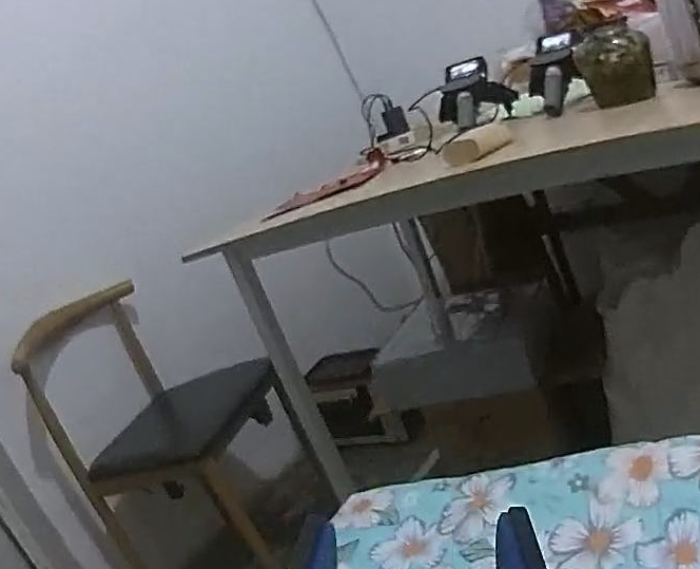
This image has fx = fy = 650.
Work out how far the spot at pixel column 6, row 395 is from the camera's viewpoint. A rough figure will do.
Depth: 1.3 metres.
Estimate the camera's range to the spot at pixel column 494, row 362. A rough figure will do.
That's 1.1 metres.
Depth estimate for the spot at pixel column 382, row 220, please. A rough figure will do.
Estimated at 0.9 metres.
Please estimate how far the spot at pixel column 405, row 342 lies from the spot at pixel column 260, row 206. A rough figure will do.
Roughly 0.9 metres.
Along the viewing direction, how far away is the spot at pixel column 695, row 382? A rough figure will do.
The camera is 1.1 metres from the spot at pixel column 695, row 382.
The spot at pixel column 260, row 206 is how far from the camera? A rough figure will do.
It's 1.9 metres away.
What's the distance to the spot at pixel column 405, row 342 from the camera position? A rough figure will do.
1.2 metres, roughly.
